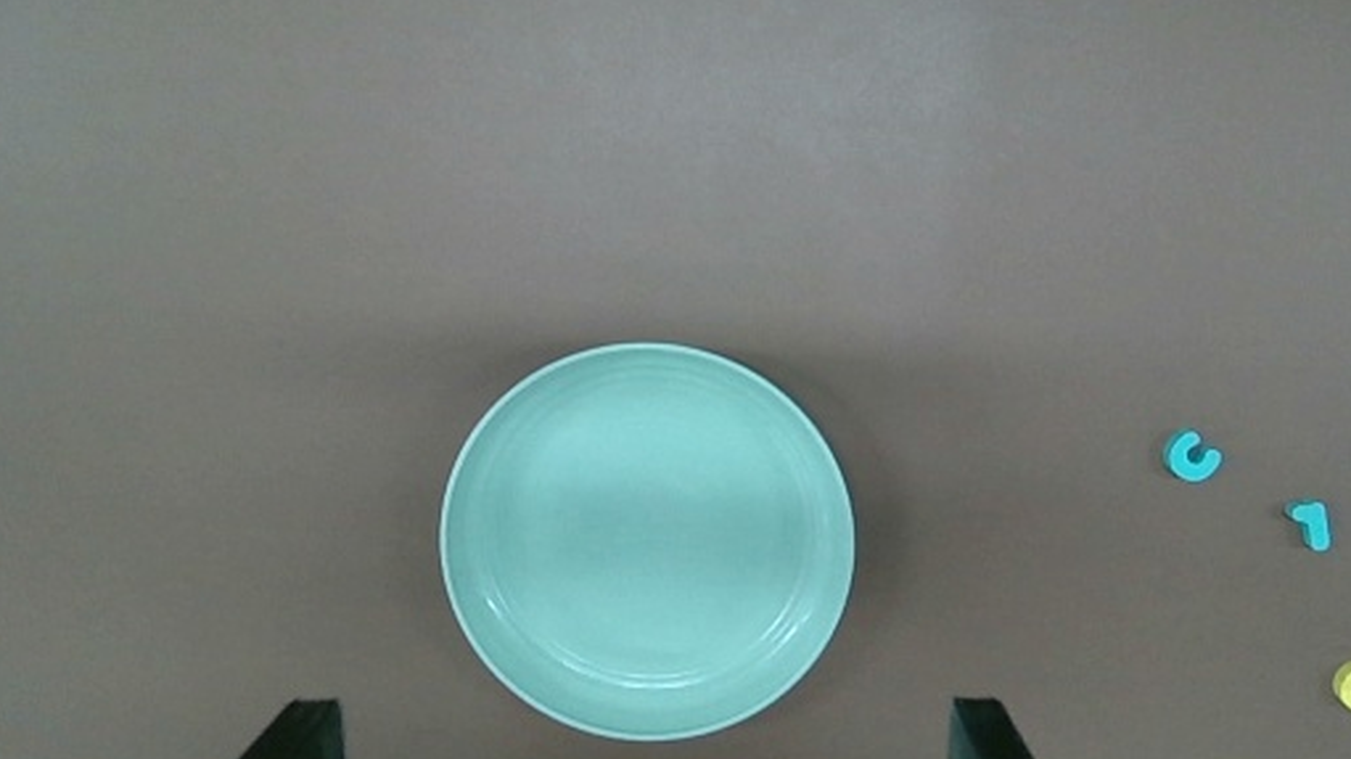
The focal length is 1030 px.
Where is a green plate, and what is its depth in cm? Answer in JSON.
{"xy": [649, 514], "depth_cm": 51.0}
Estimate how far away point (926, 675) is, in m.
0.52
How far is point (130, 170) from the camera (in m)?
0.49
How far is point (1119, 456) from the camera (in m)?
0.50
